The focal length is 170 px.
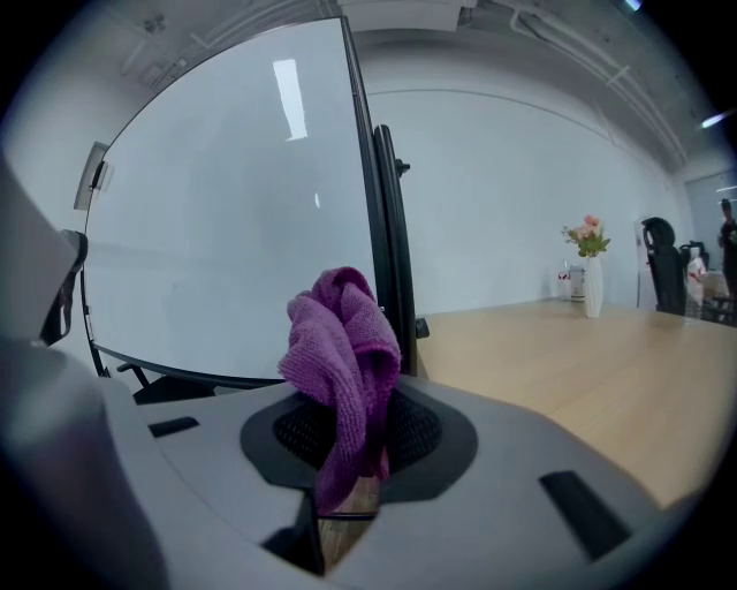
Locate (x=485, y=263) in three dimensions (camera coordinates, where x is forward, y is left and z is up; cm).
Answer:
(78.3, -63.5, 12.4)

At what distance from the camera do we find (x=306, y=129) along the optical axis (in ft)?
0.601

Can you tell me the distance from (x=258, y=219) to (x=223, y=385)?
0.806 feet

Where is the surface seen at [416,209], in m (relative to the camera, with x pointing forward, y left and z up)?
(0.787, -0.264, 0.381)

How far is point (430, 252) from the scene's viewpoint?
2.623ft

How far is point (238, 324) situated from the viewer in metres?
0.198

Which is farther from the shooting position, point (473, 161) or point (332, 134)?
point (473, 161)

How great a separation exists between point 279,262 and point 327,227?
2.76 inches

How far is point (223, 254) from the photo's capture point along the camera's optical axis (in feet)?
0.636

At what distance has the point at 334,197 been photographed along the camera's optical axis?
0.617 ft

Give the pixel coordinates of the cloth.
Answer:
(341,346)

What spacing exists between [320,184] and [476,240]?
2.876ft

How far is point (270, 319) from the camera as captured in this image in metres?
0.197

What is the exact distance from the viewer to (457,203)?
0.770 m

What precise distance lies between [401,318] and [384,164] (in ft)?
0.573

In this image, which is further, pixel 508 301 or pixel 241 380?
pixel 508 301

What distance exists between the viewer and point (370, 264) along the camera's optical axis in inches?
7.51
